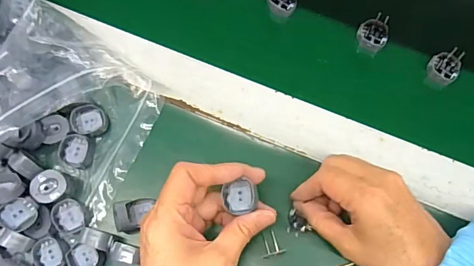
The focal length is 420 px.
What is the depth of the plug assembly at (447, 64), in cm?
40.2
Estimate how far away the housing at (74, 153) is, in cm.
36.7
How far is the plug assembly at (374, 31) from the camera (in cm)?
40.8
